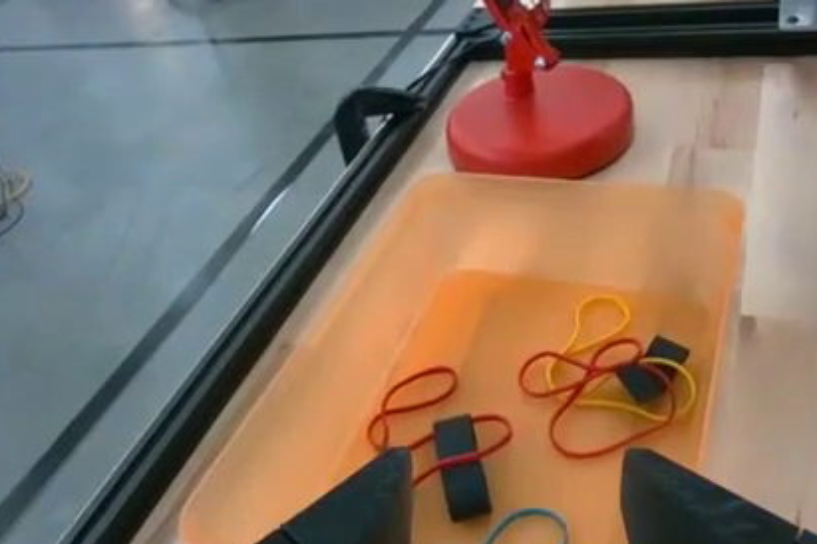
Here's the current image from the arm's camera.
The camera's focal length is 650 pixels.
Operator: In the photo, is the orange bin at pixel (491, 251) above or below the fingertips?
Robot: above
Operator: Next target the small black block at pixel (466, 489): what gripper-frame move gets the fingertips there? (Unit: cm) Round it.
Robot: 1 centimetre left; 10 centimetres down; 16 centimetres forward
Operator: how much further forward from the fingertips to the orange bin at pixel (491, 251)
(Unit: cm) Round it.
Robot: around 31 centimetres
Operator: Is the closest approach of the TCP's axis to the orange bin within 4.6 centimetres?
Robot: yes
